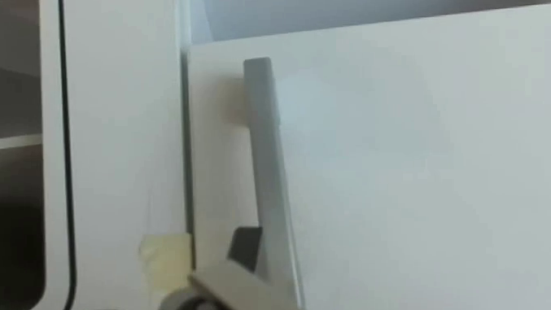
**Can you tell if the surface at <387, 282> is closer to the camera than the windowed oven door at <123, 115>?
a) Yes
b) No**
a)

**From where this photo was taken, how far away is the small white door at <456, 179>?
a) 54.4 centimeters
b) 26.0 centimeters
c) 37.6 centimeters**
b)

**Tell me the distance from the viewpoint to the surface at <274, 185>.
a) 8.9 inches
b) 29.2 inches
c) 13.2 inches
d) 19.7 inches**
a)

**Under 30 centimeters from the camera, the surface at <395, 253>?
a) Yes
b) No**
a)

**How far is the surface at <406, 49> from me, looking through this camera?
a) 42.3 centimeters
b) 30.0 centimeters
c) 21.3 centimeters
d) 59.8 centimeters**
b)

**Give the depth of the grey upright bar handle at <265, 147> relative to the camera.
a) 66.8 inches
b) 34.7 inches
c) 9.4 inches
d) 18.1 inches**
c)

